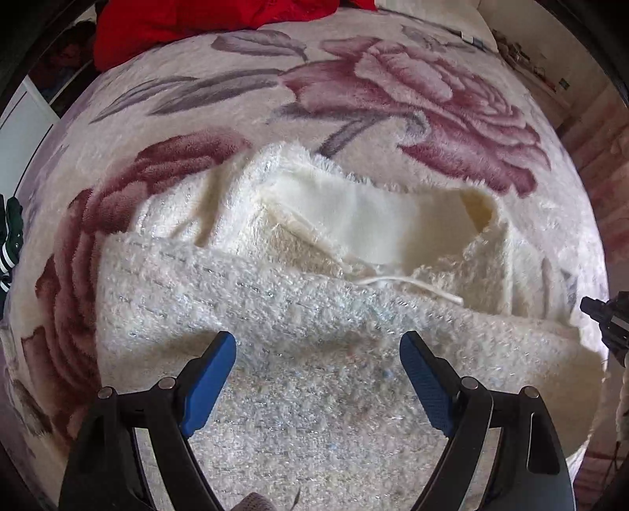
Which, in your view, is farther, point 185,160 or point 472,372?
point 185,160

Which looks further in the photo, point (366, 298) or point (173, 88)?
point (173, 88)

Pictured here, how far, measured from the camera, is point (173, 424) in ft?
0.158

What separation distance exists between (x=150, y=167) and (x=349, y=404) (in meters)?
0.277

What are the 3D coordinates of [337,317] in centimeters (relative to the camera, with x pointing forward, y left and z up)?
(12.2, -1.0, -2.4)

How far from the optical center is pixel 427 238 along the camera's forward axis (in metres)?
0.186

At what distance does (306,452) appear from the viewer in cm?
10.7

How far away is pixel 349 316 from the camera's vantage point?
122 mm

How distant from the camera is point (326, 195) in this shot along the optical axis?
7.26 inches

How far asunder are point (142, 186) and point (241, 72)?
23.0cm

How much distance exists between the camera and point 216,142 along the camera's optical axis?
20.7 centimetres

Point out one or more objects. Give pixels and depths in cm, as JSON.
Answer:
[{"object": "floral blanket", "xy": [393, 98], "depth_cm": 25.5}]

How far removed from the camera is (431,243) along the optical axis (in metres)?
0.185

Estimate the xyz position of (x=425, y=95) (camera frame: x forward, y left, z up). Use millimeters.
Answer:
(264, -162, 266)

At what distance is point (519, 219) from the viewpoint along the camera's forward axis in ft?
0.693

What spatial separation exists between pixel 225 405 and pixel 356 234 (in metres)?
0.147

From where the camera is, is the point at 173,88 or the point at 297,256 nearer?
the point at 297,256

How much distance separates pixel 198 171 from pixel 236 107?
107 millimetres
